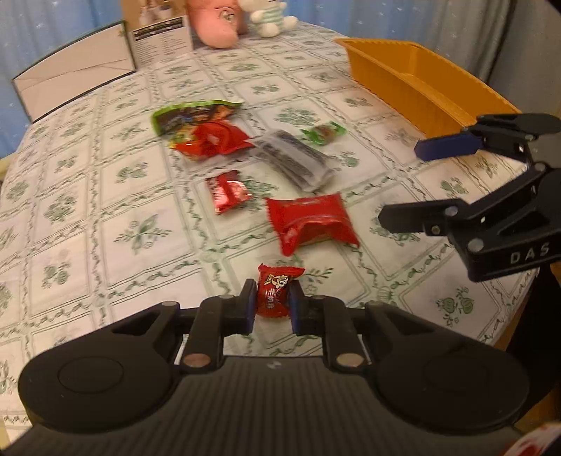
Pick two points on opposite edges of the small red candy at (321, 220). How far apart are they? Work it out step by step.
Physical size ≈ 5.6 cm
Edges: (274, 227), (348, 217)
Apparent size = √((348 - 274)² + (227 - 217)²) = 75 px
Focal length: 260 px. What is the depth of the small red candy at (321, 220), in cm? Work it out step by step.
Depth = focal length × physical size / apparent size = 260 × 5.6 / 75 = 19.4 cm
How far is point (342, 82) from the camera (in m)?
0.363
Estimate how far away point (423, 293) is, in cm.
17.4
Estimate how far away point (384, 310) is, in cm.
8.6
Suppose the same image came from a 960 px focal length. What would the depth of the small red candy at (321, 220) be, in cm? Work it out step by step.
Depth = focal length × physical size / apparent size = 960 × 5.6 / 75 = 71.7 cm
